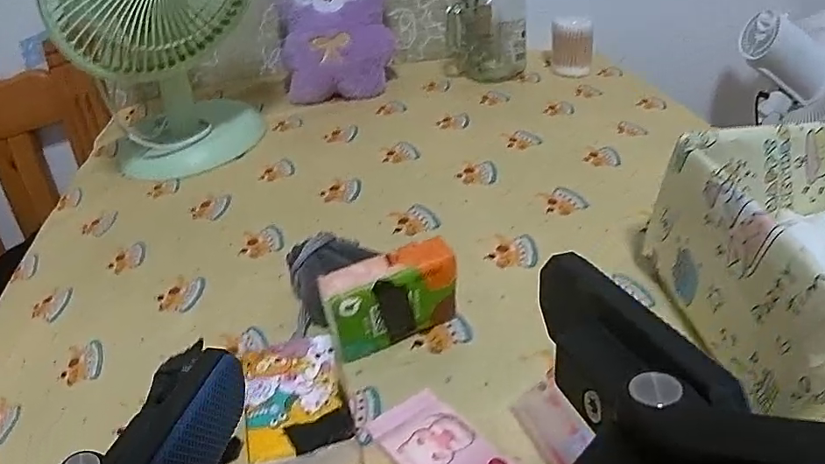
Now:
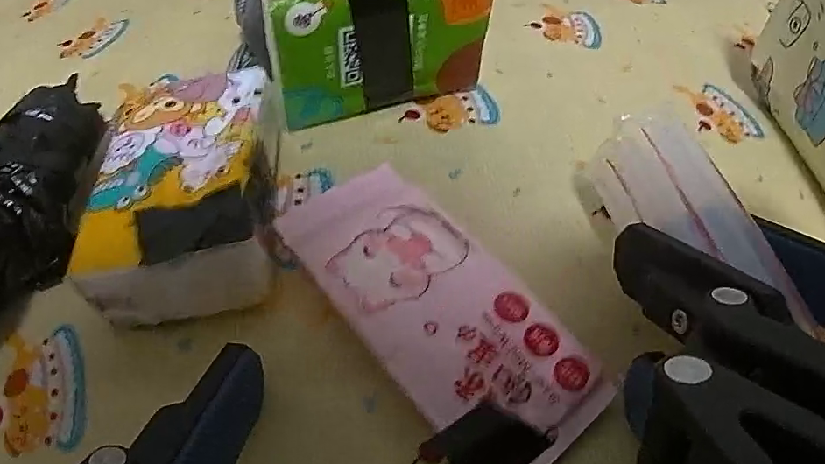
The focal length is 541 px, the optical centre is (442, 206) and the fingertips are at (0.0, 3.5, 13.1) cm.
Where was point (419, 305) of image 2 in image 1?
out of view
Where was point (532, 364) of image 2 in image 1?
out of view
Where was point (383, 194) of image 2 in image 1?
[425, 408]
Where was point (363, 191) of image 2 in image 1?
[414, 407]
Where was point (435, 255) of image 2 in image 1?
[456, 441]
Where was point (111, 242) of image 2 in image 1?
[274, 445]
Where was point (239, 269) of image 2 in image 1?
[346, 452]
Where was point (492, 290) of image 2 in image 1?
[487, 457]
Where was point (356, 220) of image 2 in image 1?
[411, 424]
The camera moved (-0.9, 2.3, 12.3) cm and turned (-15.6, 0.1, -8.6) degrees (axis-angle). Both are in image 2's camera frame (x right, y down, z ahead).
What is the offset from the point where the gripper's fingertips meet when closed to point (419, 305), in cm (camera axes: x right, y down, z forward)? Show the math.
In image 1: out of view, so can't triangulate
Estimated depth: about 12.6 cm
Right of the camera = (x - centre x) * depth / focal length = (419 - 442) * 12.6 / 541 = -0.5 cm
Down from the camera = (y - centre y) * depth / focal length = (305 - 206) * 12.6 / 541 = 2.3 cm
Offset = (right, down, depth) - fingertips = (-0.5, 2.3, 12.6) - (0.0, 3.5, 13.1) = (-0.5, -1.2, -0.5) cm
Is that point where the fingertips would close? maybe
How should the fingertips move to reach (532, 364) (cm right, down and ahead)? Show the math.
In image 1: out of view, so can't triangulate
Estimated depth: about 11.7 cm
Right of the camera: about 2.0 cm
Down from the camera: about 3.6 cm
Offset = (right, down, depth) - fingertips = (2.0, 3.6, 11.7) - (0.0, 3.5, 13.1) = (2.0, 0.1, -1.4) cm
Is that point where the fingertips would close? maybe
